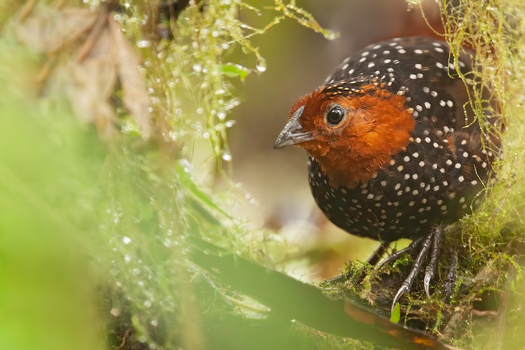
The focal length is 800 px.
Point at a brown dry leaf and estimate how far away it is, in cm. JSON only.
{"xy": [89, 65], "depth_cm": 27.2}
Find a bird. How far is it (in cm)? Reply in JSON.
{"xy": [395, 146], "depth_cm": 30.9}
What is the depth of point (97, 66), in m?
0.273
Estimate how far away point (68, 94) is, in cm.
26.3
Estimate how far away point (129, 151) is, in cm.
28.0
